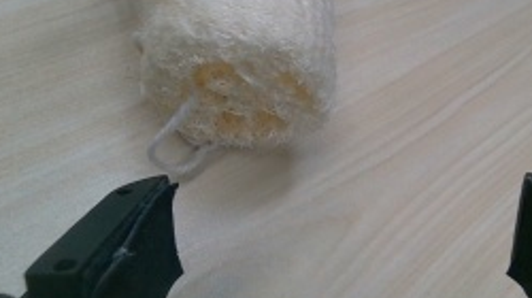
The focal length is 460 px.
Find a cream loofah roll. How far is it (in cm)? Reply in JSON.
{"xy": [235, 30], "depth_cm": 12.4}
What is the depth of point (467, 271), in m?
0.177
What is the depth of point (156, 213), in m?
0.088
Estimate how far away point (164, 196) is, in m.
0.092
